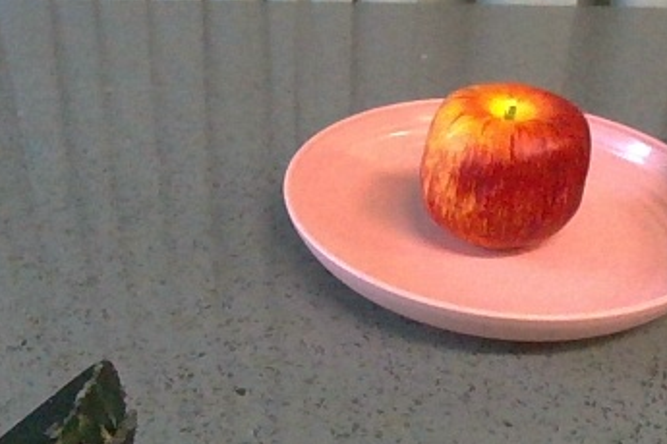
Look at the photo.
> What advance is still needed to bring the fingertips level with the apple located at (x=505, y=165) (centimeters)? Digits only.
19.0
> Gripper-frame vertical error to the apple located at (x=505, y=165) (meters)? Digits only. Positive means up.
-0.065
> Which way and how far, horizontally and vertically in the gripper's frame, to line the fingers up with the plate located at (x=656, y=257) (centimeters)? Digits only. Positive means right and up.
(+11.6, -11.4)
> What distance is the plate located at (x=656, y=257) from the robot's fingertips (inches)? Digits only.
10.1
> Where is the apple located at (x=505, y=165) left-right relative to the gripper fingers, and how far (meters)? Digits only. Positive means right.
+0.046
